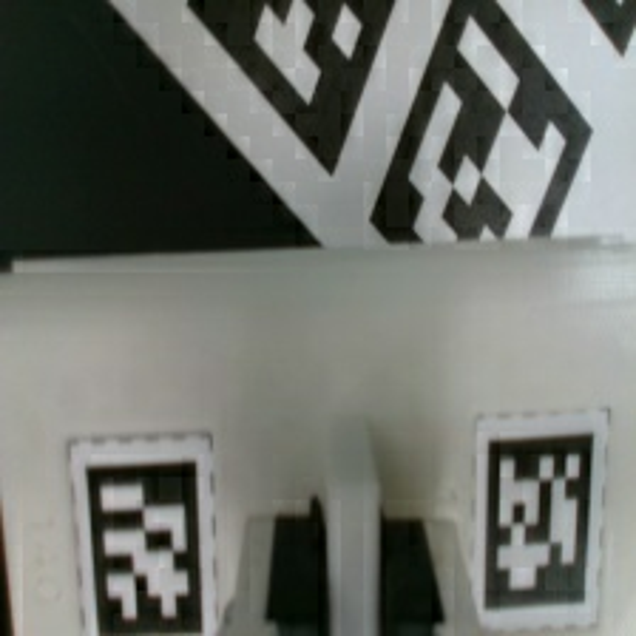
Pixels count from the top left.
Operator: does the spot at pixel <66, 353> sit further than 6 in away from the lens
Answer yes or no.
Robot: No
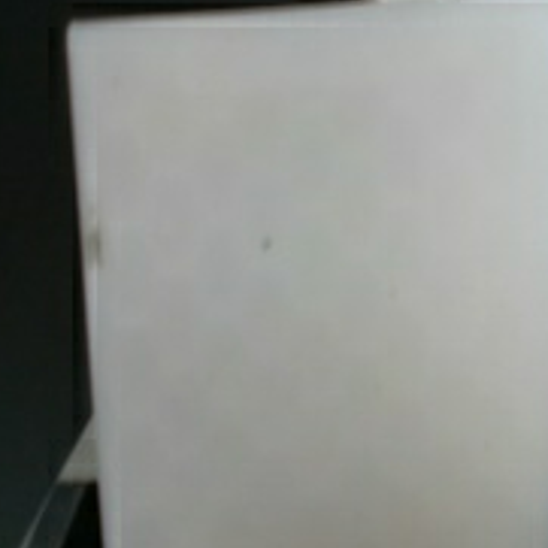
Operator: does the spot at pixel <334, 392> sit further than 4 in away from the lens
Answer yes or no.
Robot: No
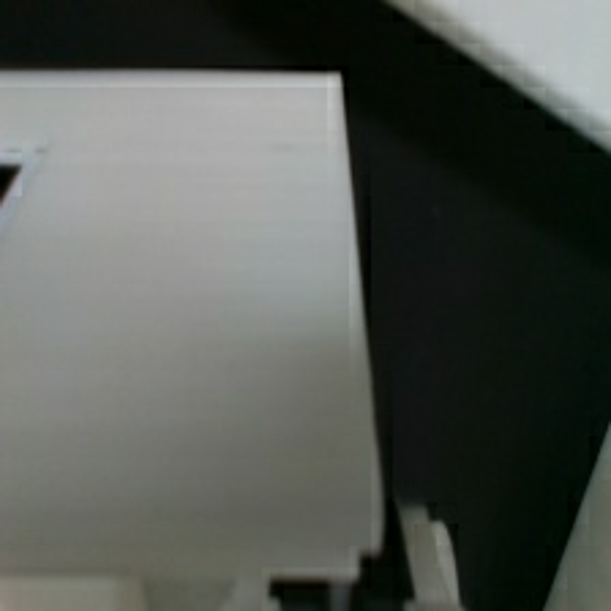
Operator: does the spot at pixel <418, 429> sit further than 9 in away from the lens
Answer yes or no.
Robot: No
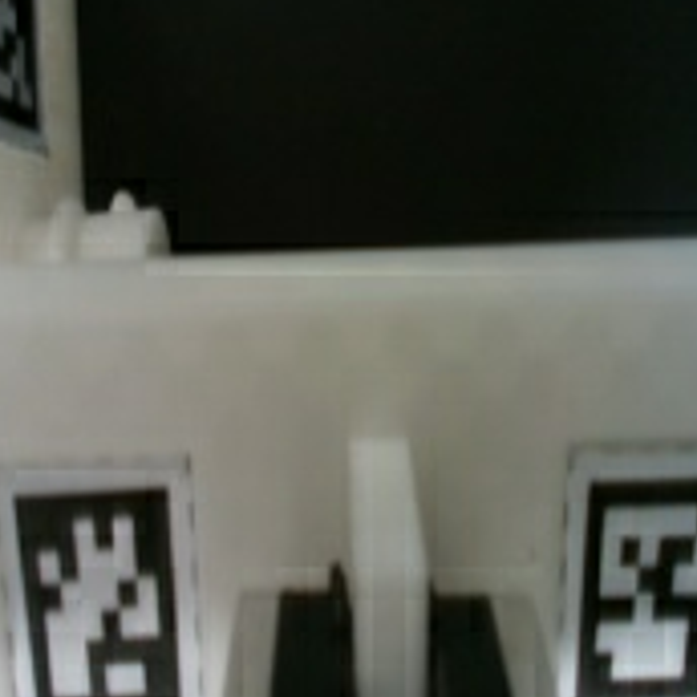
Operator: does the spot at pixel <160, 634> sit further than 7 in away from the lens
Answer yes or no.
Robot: No
